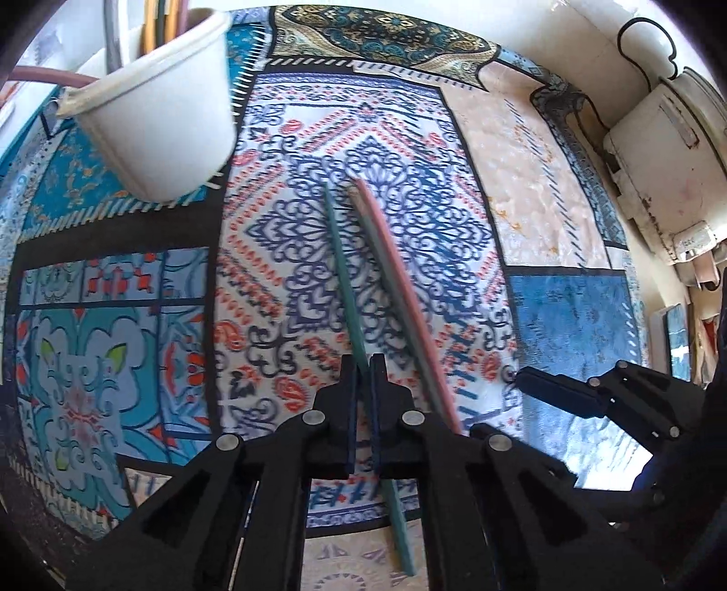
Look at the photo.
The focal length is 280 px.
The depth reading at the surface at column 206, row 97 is 0.094 m.
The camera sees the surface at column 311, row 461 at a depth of 0.067 m.
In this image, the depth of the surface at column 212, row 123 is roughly 0.112 m.
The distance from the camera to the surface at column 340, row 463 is 0.067 m.
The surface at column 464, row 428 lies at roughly 0.133 m from the camera.
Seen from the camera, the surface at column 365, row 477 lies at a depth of 0.117 m.
